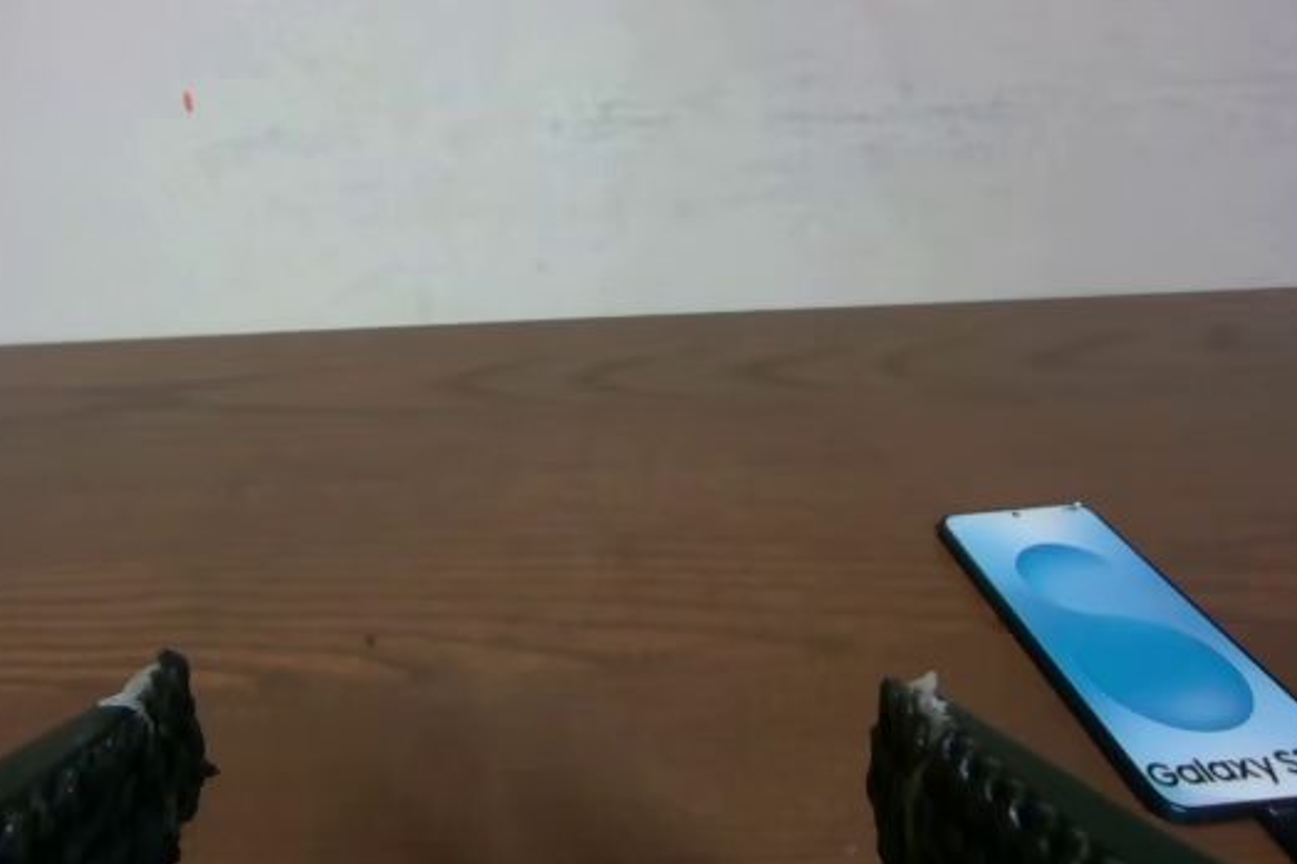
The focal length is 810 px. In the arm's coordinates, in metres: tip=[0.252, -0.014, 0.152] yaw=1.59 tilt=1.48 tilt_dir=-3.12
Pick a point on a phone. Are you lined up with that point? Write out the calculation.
Phone: at (1211, 738)
Spot straight below the gripper: below the picture
Offset right in the picture ≈ 0.223 m
Offset up in the picture ≈ 0.118 m
Picture right, in the arm's axes = (cos(yaw), sin(yaw)) = (cos(1.59), sin(1.59)) = (-0.019, 1.000)
Picture up, in the arm's axes = (-sin(yaw), cos(yaw)) = (-1.000, -0.019)
Move = offset right · picture right + offset up · picture up = 0.223 · (-0.019, 1.000) + 0.118 · (-1.000, -0.019) = (-0.122, 0.221) m
Goal = tip + move = (0.252, -0.014) + (-0.122, 0.221) = (0.130, 0.207) m
Length of the move = √((-0.122)² + 0.221²) = 0.252 m
Lined up (within 0.02 m)? 0.252 ≥ 0.02, so no
